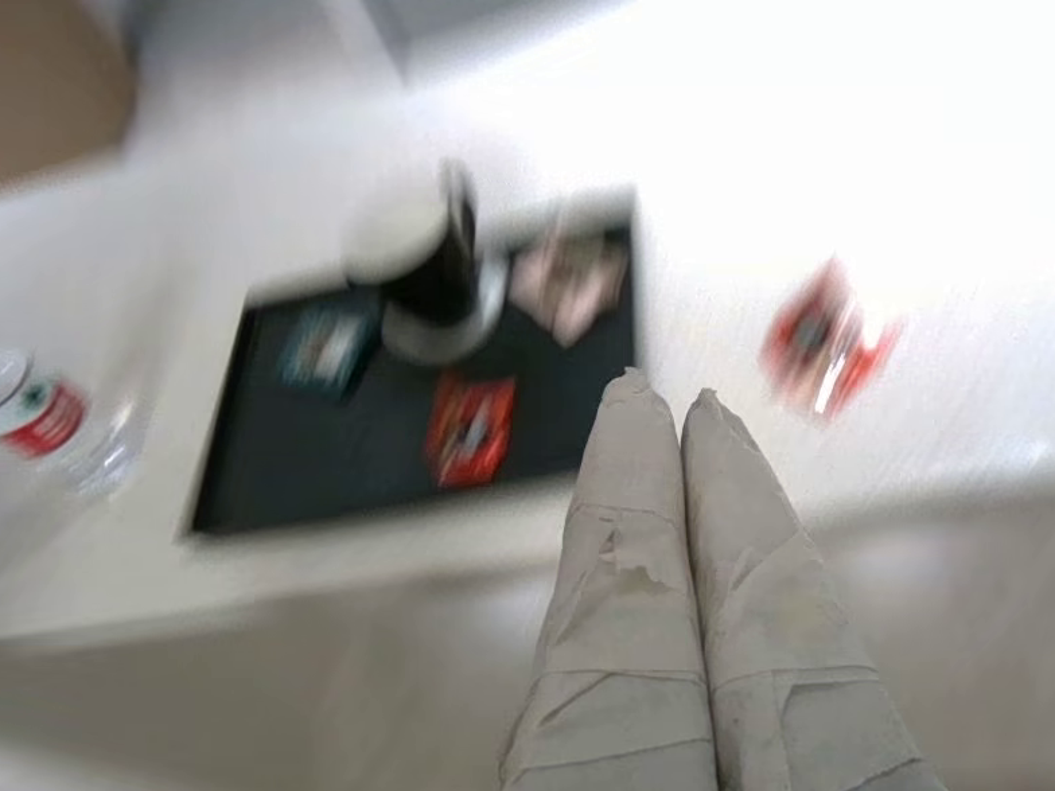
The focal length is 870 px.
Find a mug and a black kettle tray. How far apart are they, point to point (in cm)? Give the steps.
Mug: pixel (411, 233), depth ≈ 60.8 cm
Black kettle tray: pixel (314, 459), depth ≈ 65.4 cm
Offset across the image ≈ 17.8 cm
Depth offset = 65.4 - 60.8 = 4.6 cm
Total distance = sqrt(offset across the image^2 + depth offset^2) = sqrt(17.8^2 + 4.6^2) = 18.4 cm
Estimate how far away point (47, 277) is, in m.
0.906
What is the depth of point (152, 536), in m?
0.657
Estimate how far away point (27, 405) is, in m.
0.624
